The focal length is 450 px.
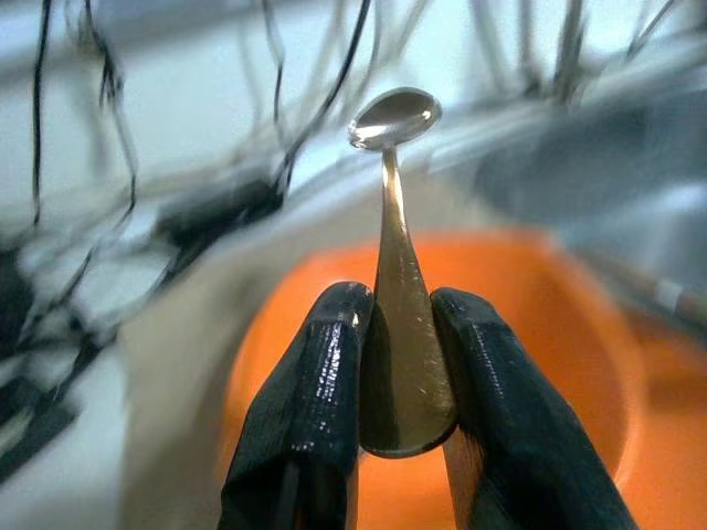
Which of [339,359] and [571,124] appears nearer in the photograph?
[339,359]

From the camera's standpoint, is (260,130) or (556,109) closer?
(260,130)

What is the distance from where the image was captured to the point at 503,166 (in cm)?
49.1

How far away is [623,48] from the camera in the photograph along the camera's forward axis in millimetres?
604

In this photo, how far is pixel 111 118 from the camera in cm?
40.4

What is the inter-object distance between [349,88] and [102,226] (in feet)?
0.980

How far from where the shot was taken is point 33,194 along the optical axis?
0.415 m

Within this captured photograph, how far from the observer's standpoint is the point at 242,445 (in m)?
0.062

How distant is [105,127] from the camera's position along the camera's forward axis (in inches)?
16.01

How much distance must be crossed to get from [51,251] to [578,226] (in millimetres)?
620

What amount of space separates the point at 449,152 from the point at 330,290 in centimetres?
47.2

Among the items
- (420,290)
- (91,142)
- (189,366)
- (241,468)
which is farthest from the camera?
(91,142)

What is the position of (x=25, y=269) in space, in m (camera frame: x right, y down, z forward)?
(-0.323, 0.002, 0.426)

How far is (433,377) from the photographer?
0.266 ft

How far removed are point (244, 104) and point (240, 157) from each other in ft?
0.182

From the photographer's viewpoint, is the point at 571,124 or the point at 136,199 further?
the point at 571,124

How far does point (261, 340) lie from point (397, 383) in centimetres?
17.9

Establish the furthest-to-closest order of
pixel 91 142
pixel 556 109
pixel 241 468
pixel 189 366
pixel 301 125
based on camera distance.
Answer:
pixel 556 109, pixel 301 125, pixel 91 142, pixel 189 366, pixel 241 468

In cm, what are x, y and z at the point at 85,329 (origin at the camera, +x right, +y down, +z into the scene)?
(-24.0, 5.4, 38.6)

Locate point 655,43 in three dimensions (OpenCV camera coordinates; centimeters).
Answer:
(41.1, -31.3, 61.6)

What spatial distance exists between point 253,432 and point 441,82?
544 mm

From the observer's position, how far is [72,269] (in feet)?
1.466

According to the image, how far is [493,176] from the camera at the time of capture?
483 mm
